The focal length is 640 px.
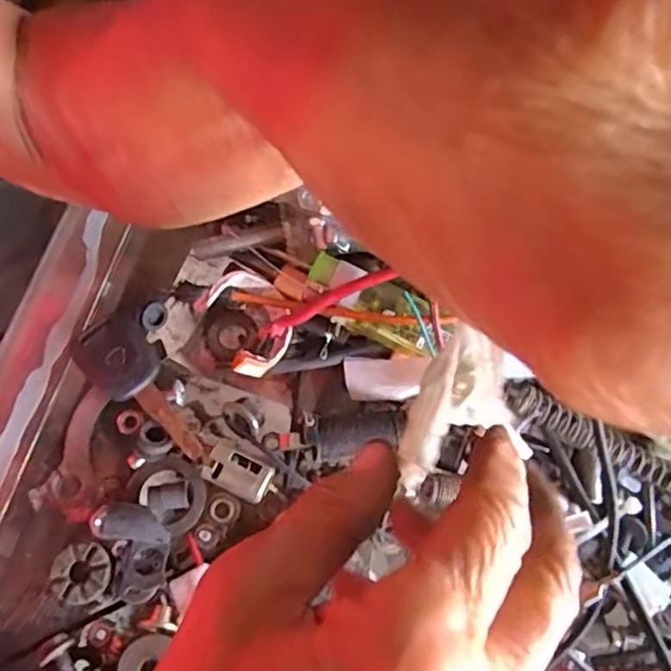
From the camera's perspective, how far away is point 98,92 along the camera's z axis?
18.7 cm

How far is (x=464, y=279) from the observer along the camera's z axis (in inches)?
2.48

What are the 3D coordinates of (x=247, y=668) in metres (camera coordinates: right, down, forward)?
(-0.018, 0.067, 0.128)

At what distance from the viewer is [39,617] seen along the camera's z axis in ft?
0.804

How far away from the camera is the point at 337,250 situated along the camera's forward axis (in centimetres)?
27.3

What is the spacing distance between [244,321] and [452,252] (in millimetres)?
233

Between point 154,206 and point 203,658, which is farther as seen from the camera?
point 154,206

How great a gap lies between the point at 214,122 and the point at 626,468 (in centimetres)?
22.6

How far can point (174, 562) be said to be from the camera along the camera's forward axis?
0.252 metres

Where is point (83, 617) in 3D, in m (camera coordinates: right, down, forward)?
(-0.097, 0.108, 0.245)

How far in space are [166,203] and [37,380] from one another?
0.116m

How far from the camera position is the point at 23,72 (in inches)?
8.55

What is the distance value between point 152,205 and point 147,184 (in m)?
0.010

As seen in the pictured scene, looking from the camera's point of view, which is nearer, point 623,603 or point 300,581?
point 300,581

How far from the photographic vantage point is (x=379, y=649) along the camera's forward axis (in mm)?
122

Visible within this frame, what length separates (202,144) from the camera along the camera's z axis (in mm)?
158

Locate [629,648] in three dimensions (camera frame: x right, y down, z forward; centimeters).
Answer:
(12.0, 12.7, 26.1)

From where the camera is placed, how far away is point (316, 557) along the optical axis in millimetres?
156

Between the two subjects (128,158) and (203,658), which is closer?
(203,658)

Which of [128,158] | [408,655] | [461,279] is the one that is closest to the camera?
[461,279]

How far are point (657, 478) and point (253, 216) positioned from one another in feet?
0.694

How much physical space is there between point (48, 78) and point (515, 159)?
0.657 ft

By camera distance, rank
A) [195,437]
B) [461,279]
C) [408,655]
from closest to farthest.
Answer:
[461,279]
[408,655]
[195,437]
